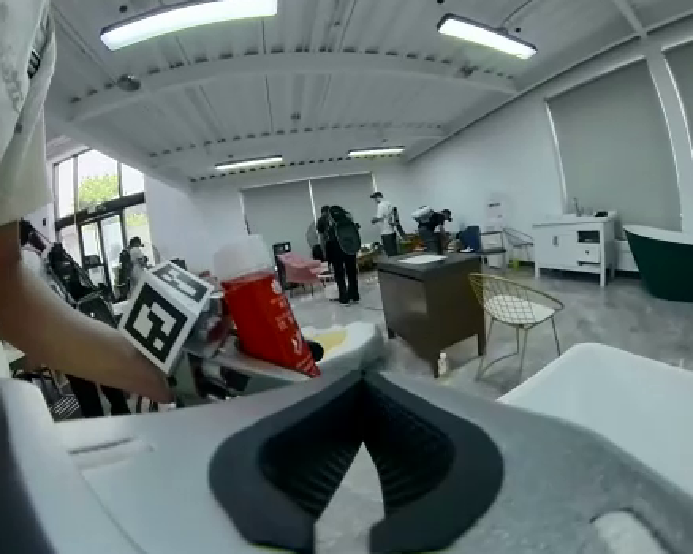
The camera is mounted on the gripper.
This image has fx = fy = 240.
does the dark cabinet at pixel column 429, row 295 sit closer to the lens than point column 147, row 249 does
yes
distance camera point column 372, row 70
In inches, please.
Point column 372, row 70 sits about 71.5 in away.
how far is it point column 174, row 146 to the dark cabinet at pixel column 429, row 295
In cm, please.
Roughly 397.1 cm.
